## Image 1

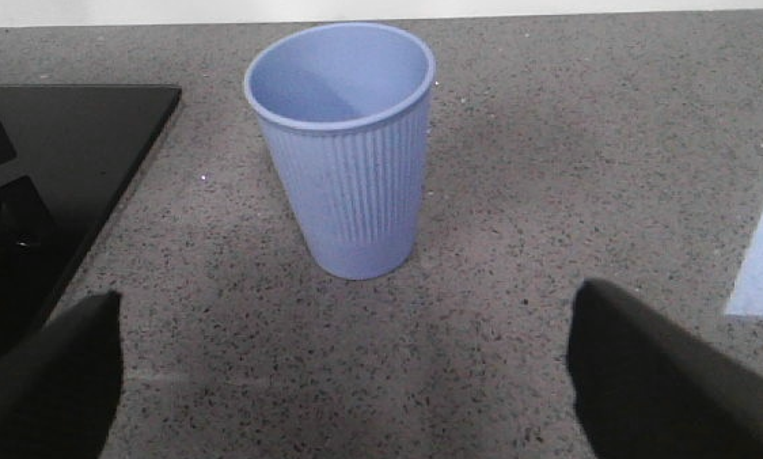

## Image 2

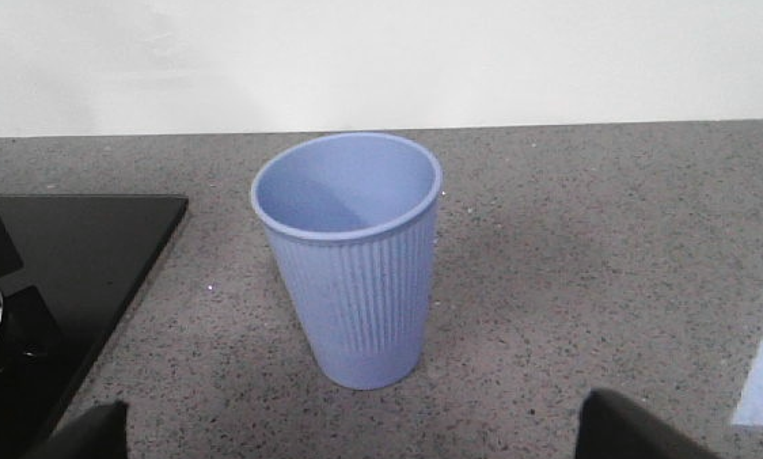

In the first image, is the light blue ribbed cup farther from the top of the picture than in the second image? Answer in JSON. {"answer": "no"}
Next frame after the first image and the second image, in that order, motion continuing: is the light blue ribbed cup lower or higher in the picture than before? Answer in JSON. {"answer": "lower"}
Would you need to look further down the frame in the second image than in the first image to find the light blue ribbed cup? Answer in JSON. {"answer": "yes"}
